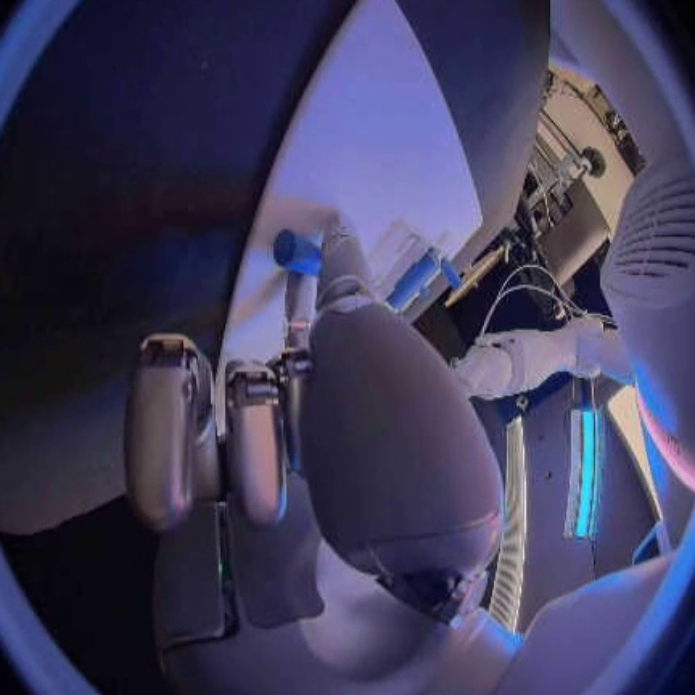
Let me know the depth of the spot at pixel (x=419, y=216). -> about 16.1 cm
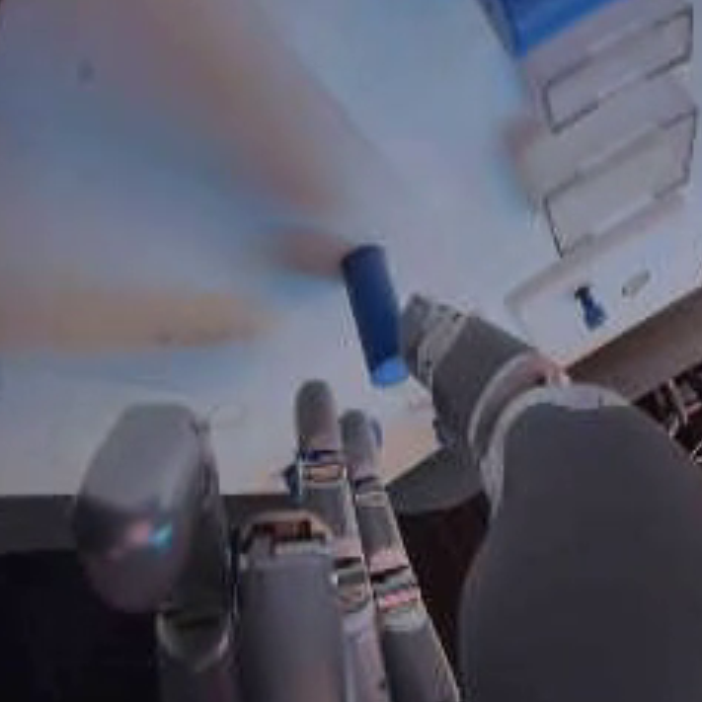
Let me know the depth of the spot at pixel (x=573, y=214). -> about 14.3 cm
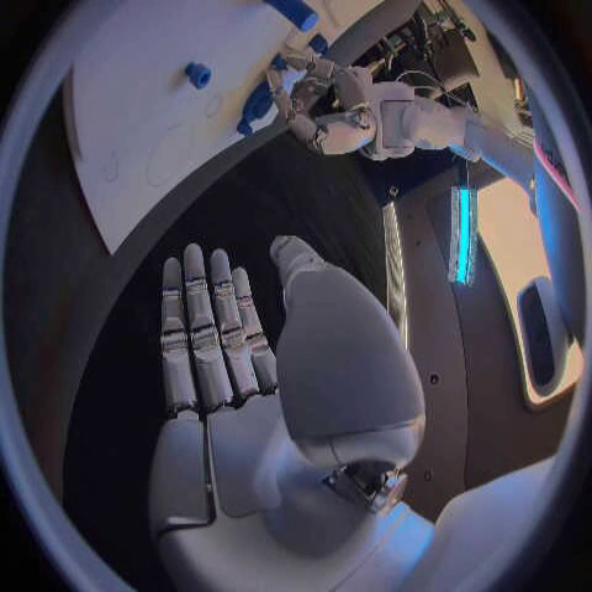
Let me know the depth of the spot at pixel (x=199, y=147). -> about 15.8 cm
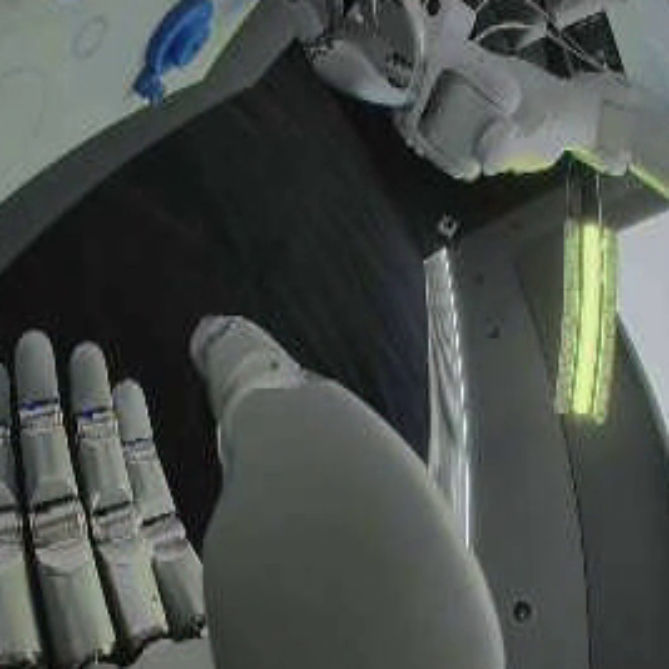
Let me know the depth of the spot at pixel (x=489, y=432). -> about 202.8 cm
